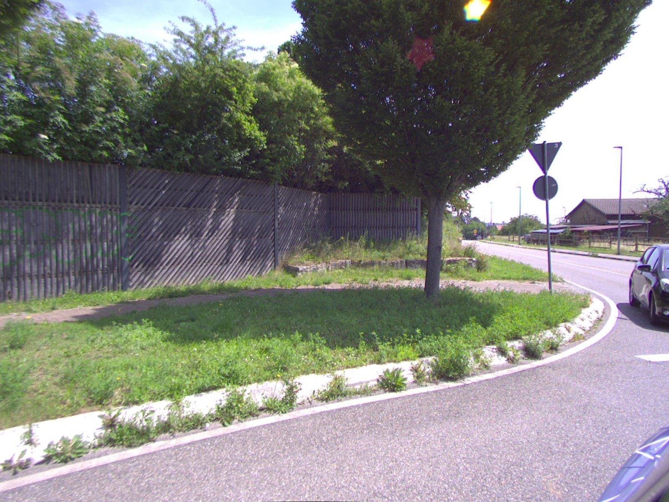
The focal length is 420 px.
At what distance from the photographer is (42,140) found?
26.4ft

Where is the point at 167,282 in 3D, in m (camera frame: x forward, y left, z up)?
(10.66, 4.37, -0.79)

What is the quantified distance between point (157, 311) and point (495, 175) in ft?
23.5

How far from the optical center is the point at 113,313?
7.24 meters

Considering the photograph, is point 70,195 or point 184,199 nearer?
point 70,195

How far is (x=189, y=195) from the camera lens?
36.4ft

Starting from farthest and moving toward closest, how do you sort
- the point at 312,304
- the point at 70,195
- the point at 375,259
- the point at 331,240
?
1. the point at 331,240
2. the point at 375,259
3. the point at 70,195
4. the point at 312,304

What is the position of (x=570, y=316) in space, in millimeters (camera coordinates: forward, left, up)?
(7222, -3976, -1070)

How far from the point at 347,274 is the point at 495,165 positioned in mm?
6859

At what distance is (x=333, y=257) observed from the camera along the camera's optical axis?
586 inches

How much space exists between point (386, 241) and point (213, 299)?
9.61 metres

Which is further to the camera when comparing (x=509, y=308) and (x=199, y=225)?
(x=199, y=225)

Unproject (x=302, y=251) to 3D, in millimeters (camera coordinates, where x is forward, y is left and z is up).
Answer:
(14281, 1093, -12)

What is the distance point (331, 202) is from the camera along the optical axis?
56.5 ft

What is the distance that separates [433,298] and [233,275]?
6.52 m

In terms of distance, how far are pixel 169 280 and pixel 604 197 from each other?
2735 inches

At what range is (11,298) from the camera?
8101mm

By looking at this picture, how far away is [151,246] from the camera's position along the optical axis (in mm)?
10273

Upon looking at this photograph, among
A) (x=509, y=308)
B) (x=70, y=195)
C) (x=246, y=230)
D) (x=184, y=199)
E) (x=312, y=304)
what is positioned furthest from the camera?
(x=246, y=230)

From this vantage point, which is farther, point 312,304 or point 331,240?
point 331,240

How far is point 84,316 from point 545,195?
10.3 metres

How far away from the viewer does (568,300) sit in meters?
8.39

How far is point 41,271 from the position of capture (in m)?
8.48
